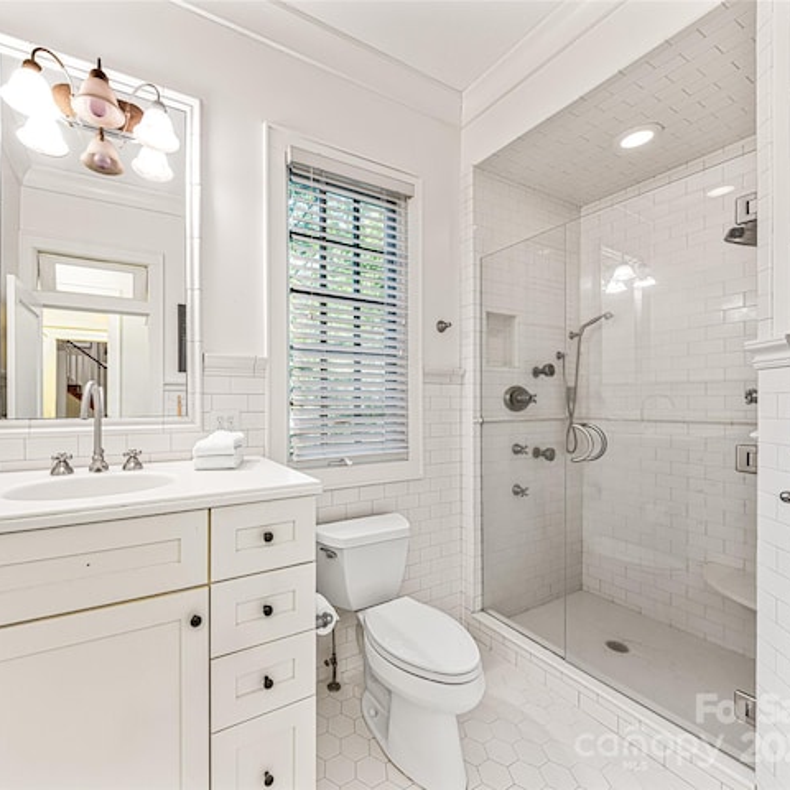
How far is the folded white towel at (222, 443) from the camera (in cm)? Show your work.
Endpoints: (193, 446), (246, 442)
True size ≈ 16.7 cm
Apparent size = √((246 - 193)² + (446 - 442)²) = 53 px
Focal length ≈ 430 px
Depth = focal length · true size / apparent size = 430 · 16.7 / 53 = 135.5 cm
